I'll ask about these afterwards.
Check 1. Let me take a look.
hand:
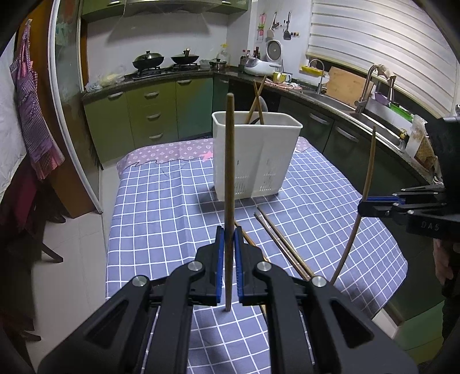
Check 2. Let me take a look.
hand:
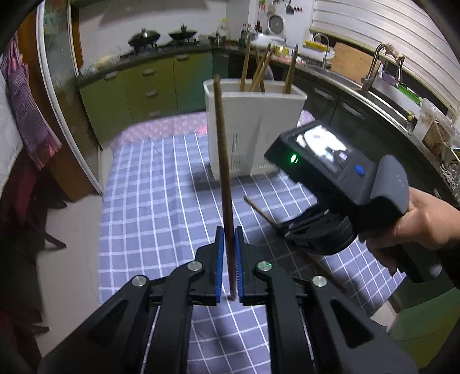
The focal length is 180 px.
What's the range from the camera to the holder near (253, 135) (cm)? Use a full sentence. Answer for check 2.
The distance between the camera and the holder near (253, 135) comes out to 25.0 cm.
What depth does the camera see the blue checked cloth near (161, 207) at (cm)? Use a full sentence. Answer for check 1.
Along the camera's viewing axis, the blue checked cloth near (161, 207) is 32.1 cm out.
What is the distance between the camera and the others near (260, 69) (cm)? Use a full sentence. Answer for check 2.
The range from the camera to the others near (260, 69) is 20.7 cm.
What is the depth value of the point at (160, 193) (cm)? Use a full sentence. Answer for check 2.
From where the picture was taken, the point at (160, 193) is about 29.1 cm away.
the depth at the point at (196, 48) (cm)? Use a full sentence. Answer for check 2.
The distance from the camera to the point at (196, 48) is 121.7 cm.
